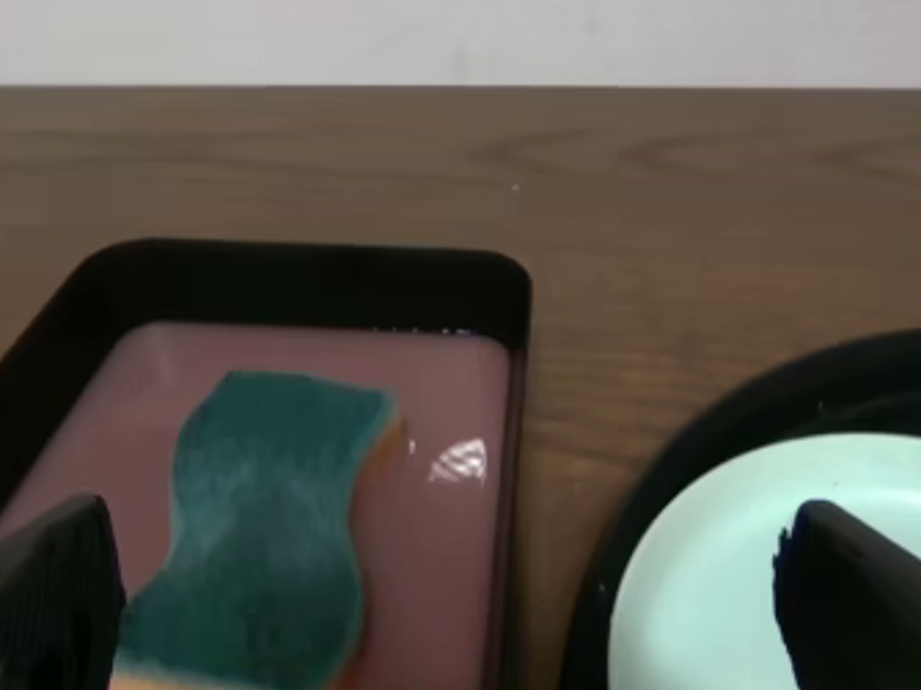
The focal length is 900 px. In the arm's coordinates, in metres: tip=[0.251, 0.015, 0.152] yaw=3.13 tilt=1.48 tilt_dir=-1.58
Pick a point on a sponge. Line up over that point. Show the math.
Sponge: pixel (243, 617)
Going straight down, the gripper lands: below the image
Gap right in the image: about -0.059 m
Gap up in the image: about 0.084 m
Image right, in the arm's axes = (cos(yaw), sin(yaw)) = (cos(3.13), sin(3.13)) = (-1.000, 0.012)
Image up, in the arm's axes = (-sin(yaw), cos(yaw)) = (-0.012, -1.000)
Move = gap right * image right + gap up * image up = -0.059 * (-1.000, 0.012) + 0.084 * (-0.012, -1.000) = (0.058, -0.085) m
New position = tip + move = (0.251, 0.015) + (0.058, -0.085) = (0.309, -0.070) m
Distance to move = sqrt(0.058^2 + (-0.085)^2) = 0.103 m
Lined up before the move (within 0.02 m)? 0.103 >= 0.02, so no
